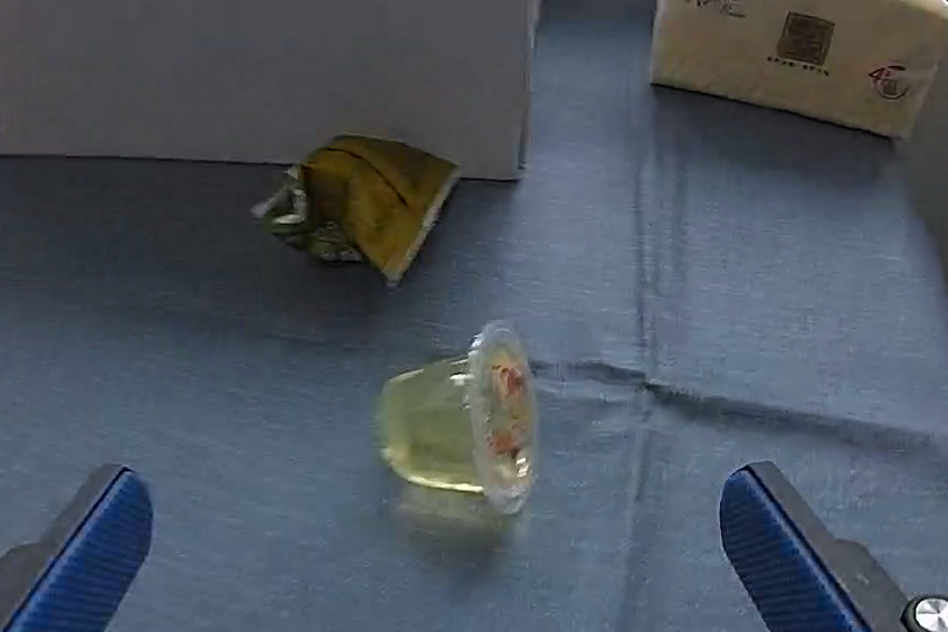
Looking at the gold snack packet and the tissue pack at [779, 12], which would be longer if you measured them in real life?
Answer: the tissue pack
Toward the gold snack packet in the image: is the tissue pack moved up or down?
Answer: down
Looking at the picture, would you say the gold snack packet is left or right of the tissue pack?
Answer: left
